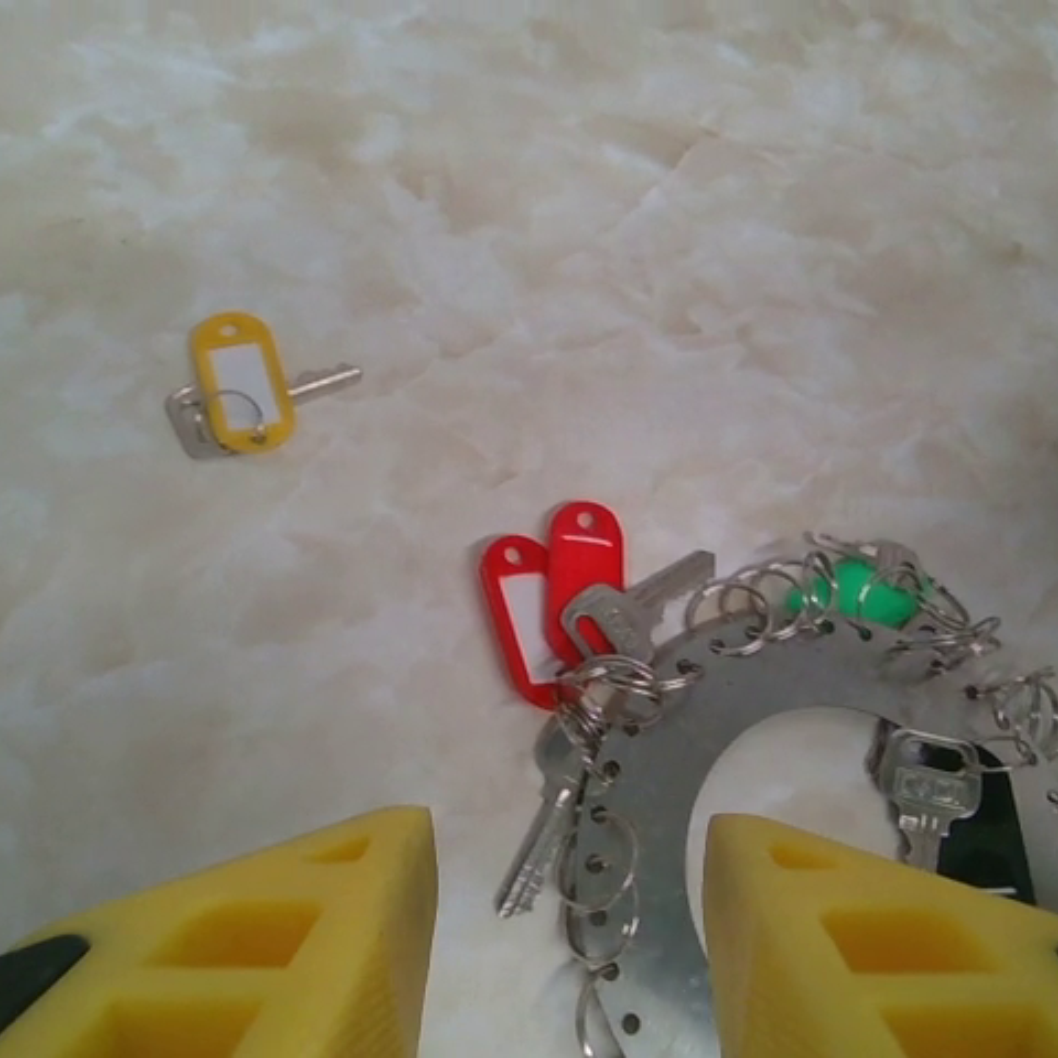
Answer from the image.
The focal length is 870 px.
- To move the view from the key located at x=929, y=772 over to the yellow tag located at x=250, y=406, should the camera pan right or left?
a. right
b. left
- b. left
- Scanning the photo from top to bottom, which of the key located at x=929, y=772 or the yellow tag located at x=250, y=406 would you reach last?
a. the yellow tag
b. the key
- b. the key
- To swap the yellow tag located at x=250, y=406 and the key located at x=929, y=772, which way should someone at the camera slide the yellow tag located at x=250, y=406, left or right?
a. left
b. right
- b. right
